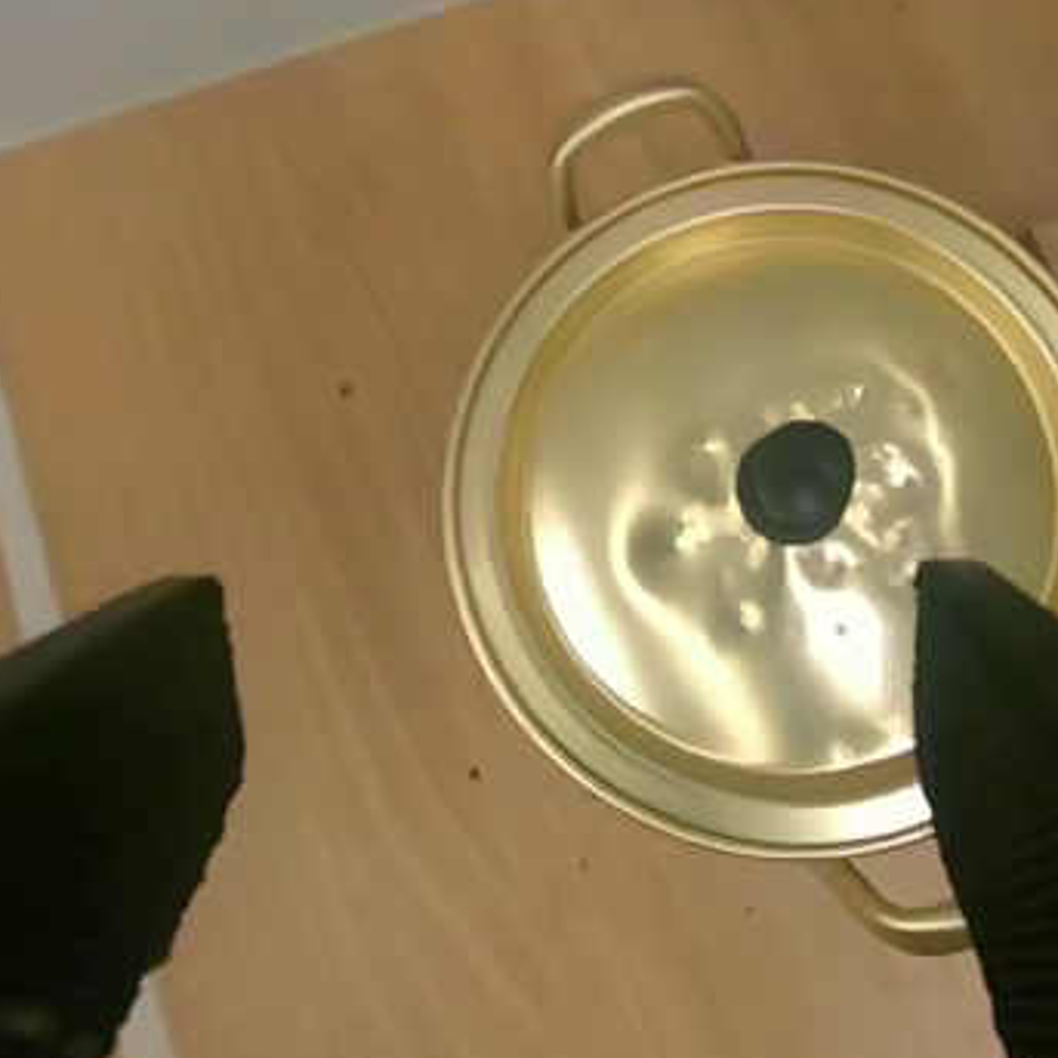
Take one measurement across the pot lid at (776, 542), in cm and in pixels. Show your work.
Real span ≈ 17.1 cm
Endpoints: (636, 818), (950, 203)
Span in pixels = √((950 - 636)² + (818 - 203)²) = 691 px
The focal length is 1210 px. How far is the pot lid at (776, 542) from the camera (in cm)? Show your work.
Depth = focal length · real span / span in pixels = 1210 · 17.1 / 691 = 29.9 cm
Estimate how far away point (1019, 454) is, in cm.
29.9
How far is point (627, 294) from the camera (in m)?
0.312
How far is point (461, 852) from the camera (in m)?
0.338
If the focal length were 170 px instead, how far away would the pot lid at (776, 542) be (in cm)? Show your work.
Depth = focal length · real span / span in pixels = 170 · 17.1 / 691 = 4.2 cm
